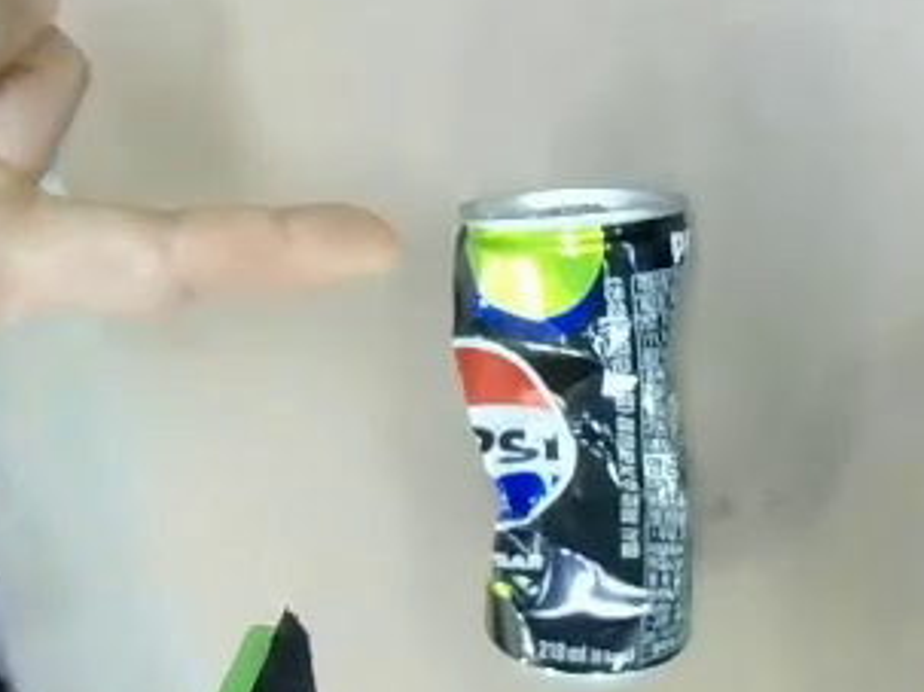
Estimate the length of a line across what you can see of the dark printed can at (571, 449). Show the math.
Real size ≈ 12.1 cm
Edge pixels: (571, 190), (571, 675)
Size in pixels = 675 − 190 = 485 px
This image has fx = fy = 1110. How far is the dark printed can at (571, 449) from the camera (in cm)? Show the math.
Depth = focal length × real size ÷ size in pixels = 1110 × 12.1 ÷ 485 = 27.7 cm
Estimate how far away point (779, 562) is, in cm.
30.3
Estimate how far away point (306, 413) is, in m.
0.303
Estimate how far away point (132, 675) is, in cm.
33.7
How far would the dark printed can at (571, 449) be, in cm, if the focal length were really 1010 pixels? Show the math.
Depth = focal length × real size ÷ size in pixels = 1010 × 12.1 ÷ 485 = 25.2 cm
